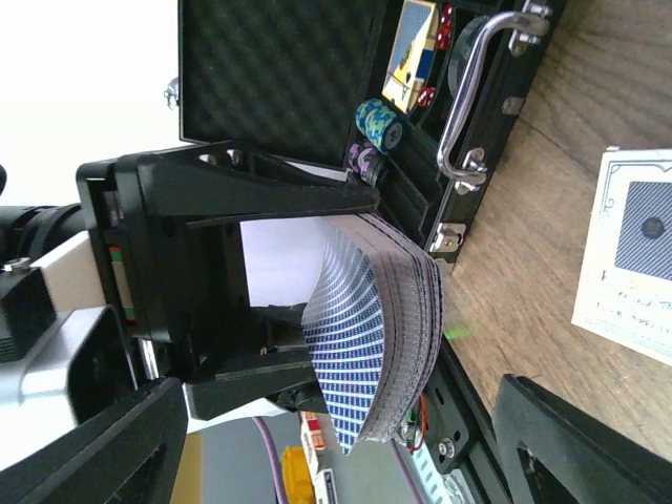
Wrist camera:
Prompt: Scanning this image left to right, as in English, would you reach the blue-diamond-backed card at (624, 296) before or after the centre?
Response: after

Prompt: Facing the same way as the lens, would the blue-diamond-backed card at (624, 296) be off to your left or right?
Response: right

